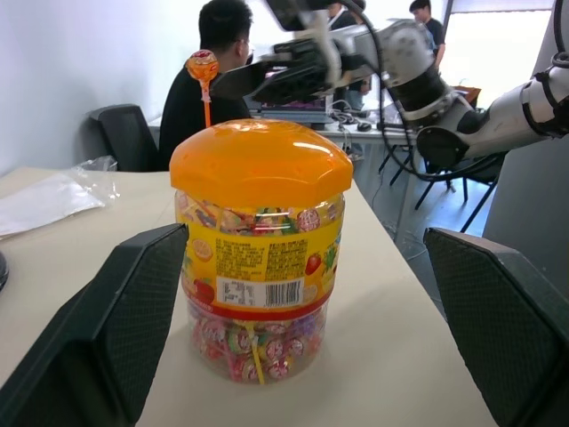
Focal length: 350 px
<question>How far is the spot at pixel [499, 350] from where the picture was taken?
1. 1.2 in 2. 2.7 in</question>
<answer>2.</answer>
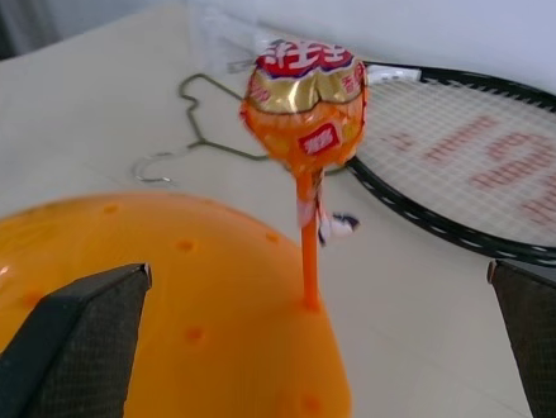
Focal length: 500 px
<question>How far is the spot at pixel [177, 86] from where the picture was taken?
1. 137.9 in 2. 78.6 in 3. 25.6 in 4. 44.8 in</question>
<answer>3.</answer>
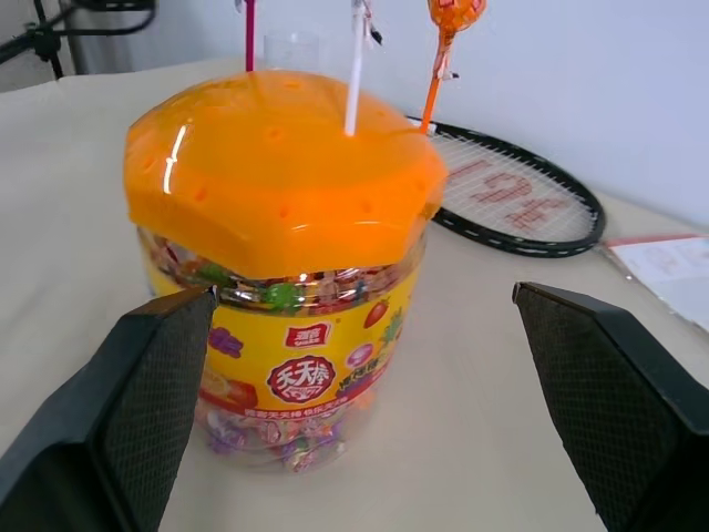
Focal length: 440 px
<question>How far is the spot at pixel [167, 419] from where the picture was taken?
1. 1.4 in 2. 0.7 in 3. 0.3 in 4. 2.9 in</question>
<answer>4.</answer>
